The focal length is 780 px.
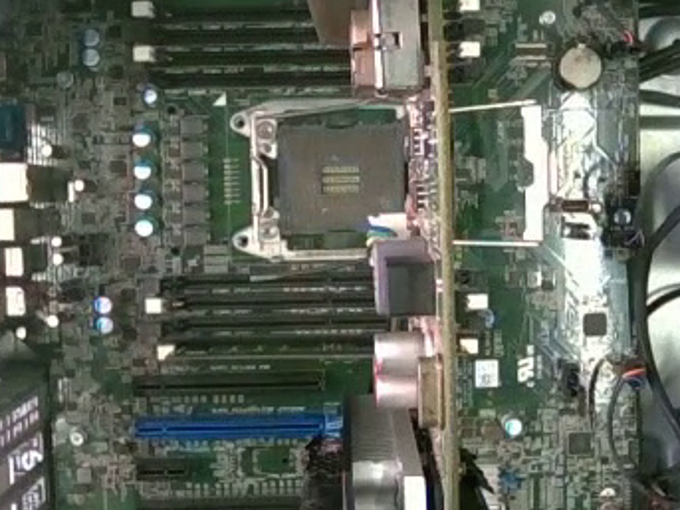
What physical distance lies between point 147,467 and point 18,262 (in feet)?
0.374

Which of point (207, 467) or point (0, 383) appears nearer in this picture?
point (0, 383)

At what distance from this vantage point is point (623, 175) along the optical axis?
0.367 meters

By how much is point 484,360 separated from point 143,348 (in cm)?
16.3

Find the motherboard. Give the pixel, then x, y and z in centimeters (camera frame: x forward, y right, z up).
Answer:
(201, 155), at (36.6, -6.5, 4.6)

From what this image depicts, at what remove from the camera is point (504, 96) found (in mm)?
365

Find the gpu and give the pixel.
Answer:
(441,334)

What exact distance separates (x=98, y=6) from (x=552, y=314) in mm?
258

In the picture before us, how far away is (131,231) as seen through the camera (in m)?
0.371

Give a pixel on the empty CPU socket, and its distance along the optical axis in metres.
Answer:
[320,179], 0.367 metres

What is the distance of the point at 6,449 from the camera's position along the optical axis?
1.087 feet

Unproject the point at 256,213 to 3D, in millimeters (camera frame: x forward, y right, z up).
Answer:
(367, -39, 20)

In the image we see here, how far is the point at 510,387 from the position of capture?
14.78 inches

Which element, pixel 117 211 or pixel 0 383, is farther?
pixel 117 211

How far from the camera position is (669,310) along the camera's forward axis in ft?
1.258

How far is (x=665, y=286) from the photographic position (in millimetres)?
380

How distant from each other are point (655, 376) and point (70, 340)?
0.278m

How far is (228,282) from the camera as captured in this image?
0.371m

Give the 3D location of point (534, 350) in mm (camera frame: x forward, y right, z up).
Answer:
(374, 93, -46)

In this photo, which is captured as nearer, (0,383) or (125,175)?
(0,383)
